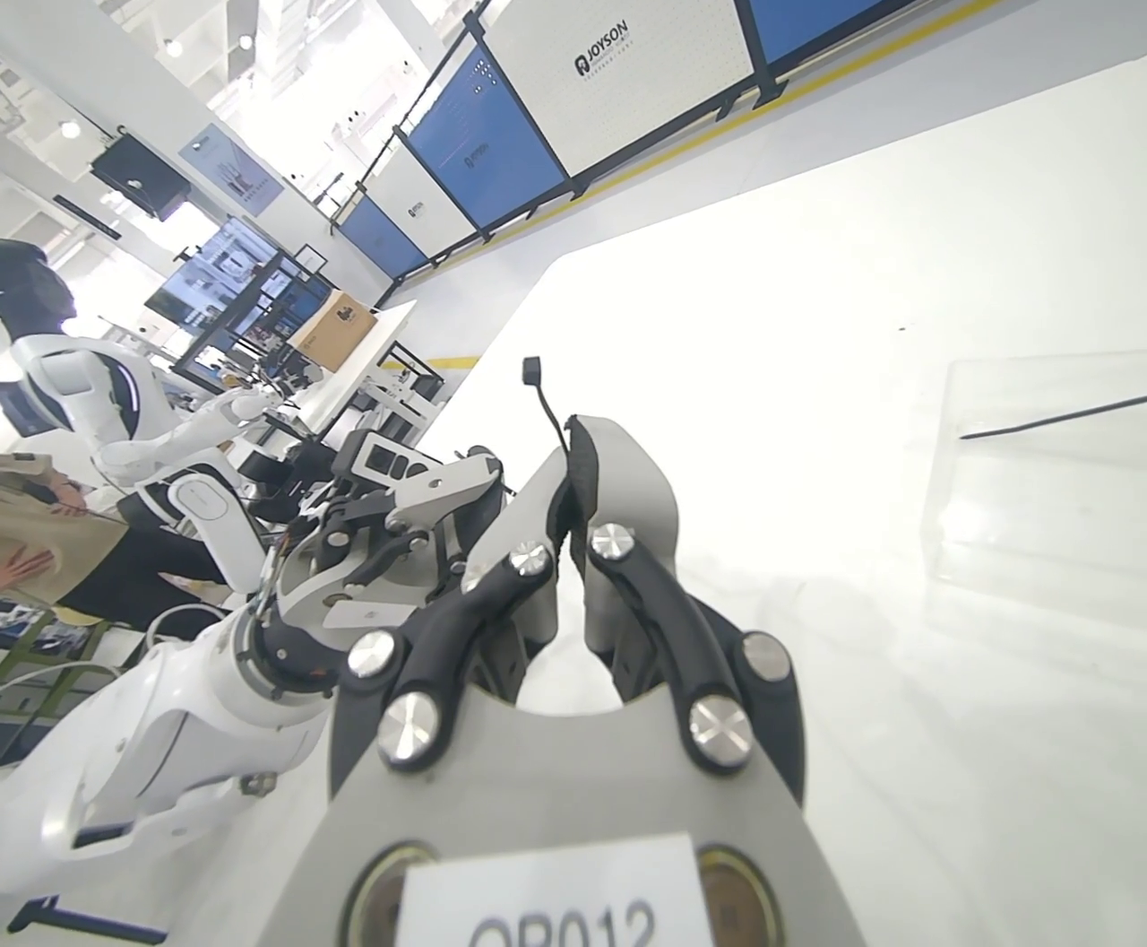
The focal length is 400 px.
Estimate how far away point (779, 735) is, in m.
0.062
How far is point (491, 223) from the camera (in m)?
3.317
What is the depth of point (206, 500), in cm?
118.7
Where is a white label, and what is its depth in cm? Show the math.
Position in the image: (634, 892)
Endpoints: (403, 890), (701, 890)
Apparent size = 701 - 403 = 298 px
Real size ≈ 3.3 cm
Distance from the camera = focal length * real size / apparent size = 400 * 3.3 / 298 = 4.4 cm
